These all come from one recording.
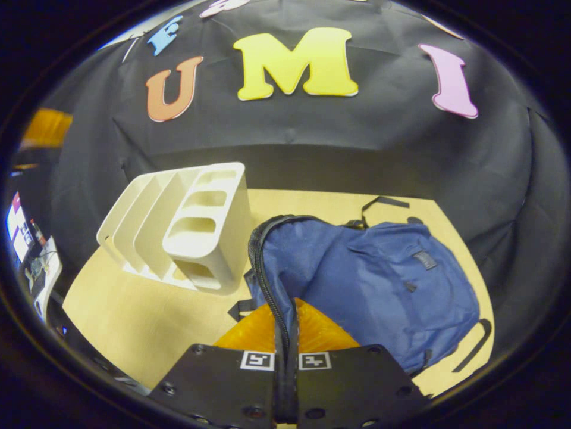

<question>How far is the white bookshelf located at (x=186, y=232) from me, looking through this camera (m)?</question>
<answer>approx. 0.315 m</answer>
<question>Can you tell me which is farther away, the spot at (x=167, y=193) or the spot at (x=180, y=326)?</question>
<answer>the spot at (x=167, y=193)</answer>
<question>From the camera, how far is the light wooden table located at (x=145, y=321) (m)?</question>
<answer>approx. 0.276 m</answer>
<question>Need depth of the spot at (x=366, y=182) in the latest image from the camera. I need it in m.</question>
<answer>approx. 0.607 m</answer>
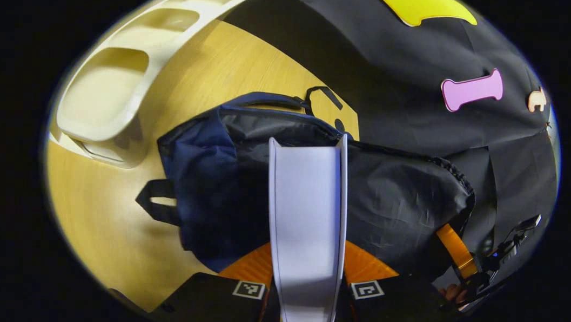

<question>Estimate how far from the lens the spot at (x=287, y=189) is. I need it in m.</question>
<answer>approx. 0.090 m</answer>
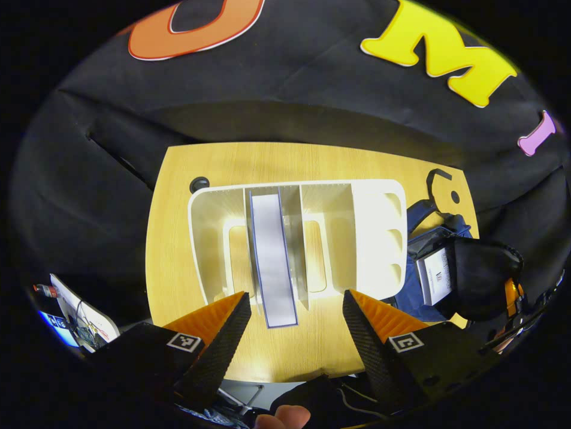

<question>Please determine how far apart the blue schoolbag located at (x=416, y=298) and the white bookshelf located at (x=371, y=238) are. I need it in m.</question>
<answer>approx. 0.331 m</answer>
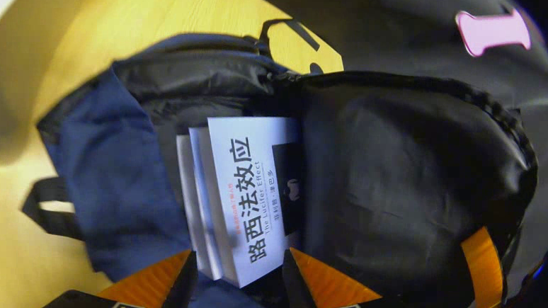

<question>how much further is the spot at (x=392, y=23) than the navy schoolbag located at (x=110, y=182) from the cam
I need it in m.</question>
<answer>approx. 0.190 m</answer>
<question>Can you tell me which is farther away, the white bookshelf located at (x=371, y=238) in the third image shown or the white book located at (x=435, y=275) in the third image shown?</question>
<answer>the white book</answer>
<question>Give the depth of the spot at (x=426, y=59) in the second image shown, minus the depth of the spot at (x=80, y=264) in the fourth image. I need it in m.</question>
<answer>0.107 m</answer>
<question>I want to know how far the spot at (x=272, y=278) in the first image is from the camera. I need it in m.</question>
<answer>approx. 0.147 m</answer>
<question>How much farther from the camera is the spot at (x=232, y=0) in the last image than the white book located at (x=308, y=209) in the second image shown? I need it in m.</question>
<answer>0.221 m</answer>
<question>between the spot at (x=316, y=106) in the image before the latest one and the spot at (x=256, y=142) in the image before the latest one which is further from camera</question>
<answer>the spot at (x=256, y=142) in the image before the latest one</answer>
